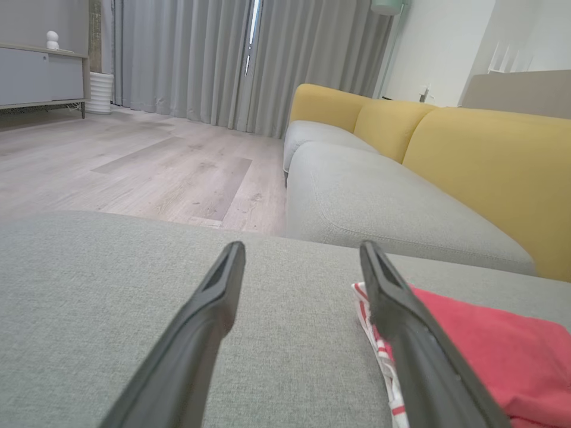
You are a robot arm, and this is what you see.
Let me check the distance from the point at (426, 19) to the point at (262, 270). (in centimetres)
284.5cm
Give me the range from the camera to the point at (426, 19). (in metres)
2.319m
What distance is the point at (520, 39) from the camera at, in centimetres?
153.9cm
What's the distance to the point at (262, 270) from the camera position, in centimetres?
31.7cm
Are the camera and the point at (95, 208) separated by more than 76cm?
Yep
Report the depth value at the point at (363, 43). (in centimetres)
325.1cm
